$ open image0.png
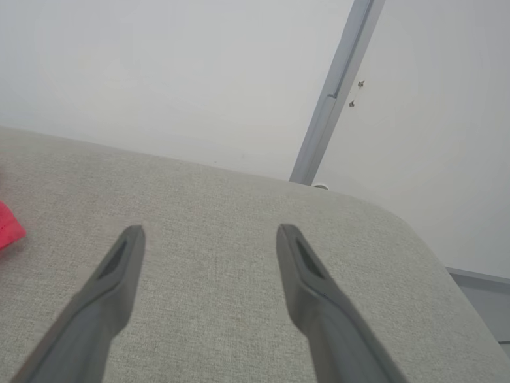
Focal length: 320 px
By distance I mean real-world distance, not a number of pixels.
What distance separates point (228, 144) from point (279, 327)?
about 42.3 centimeters

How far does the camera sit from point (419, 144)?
about 74.6 centimeters

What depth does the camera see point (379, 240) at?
about 41.2 centimeters

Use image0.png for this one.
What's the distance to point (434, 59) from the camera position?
about 64.5 centimeters

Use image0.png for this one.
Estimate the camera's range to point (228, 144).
about 62.3 centimeters

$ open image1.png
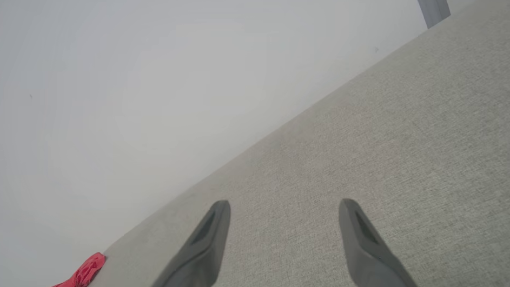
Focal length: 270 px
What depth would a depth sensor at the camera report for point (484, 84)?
about 21.8 centimeters

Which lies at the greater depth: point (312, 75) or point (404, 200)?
point (312, 75)

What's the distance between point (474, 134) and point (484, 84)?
about 6.2 centimeters

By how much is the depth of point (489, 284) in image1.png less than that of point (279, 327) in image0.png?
12.3 centimeters

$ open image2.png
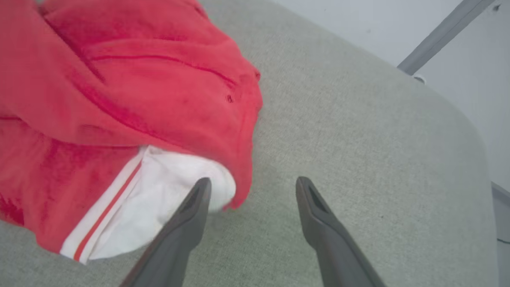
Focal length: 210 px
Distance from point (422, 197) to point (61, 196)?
about 31.6 centimeters

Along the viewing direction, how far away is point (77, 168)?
about 11.8 centimeters

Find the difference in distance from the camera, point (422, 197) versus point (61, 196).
about 11.0 centimeters

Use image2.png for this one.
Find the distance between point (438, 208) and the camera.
about 22.9 centimeters

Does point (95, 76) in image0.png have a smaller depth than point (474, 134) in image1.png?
no

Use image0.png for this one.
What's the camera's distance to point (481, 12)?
about 60.4 centimeters

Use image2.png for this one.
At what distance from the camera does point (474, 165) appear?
about 28.7 centimeters

